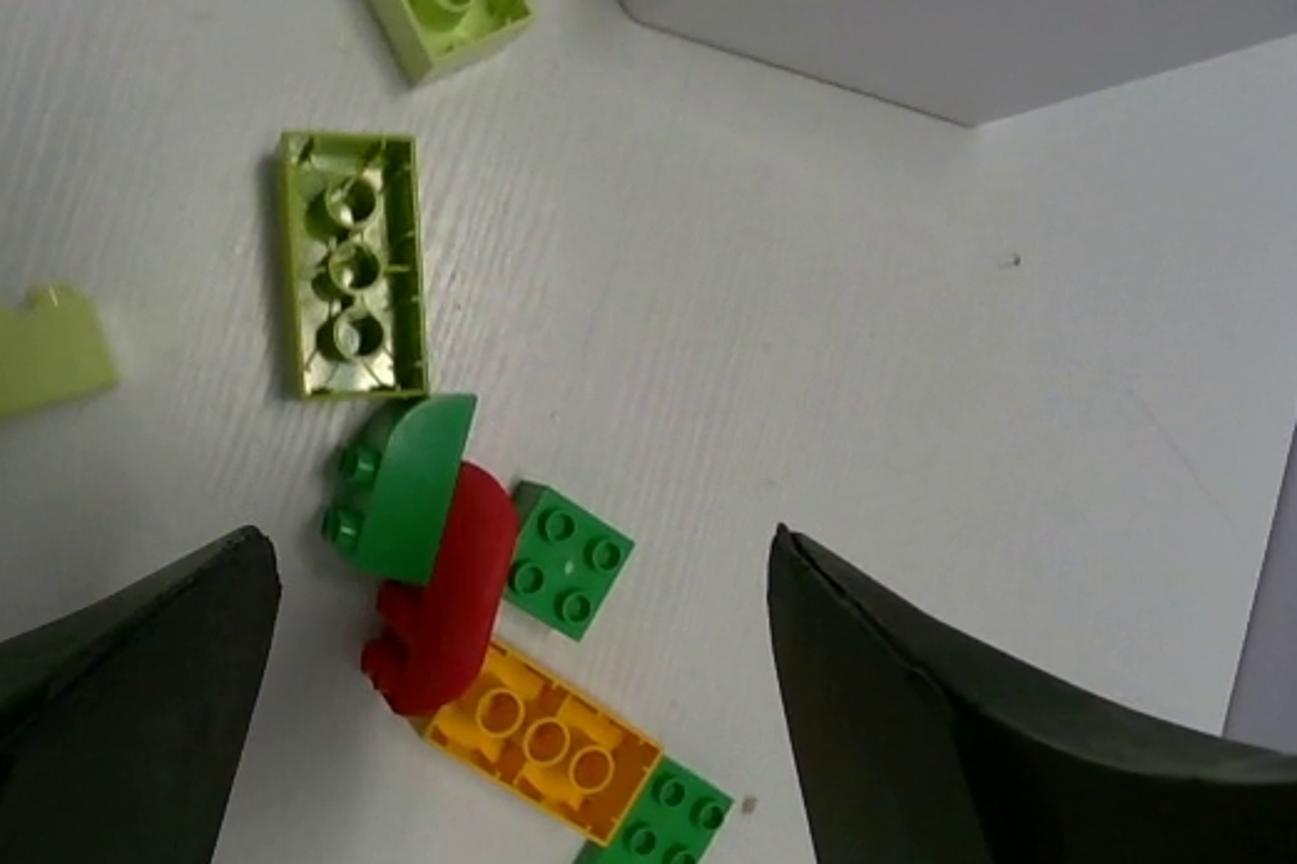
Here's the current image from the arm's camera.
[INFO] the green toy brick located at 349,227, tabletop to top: 2.0 centimetres
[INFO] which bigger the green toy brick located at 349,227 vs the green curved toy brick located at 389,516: the green toy brick
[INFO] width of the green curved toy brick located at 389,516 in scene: 2.9 centimetres
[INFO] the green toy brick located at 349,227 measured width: 3.3 centimetres
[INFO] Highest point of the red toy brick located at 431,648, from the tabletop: 3.3 centimetres
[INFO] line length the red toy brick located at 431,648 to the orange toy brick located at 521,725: 4.0 centimetres
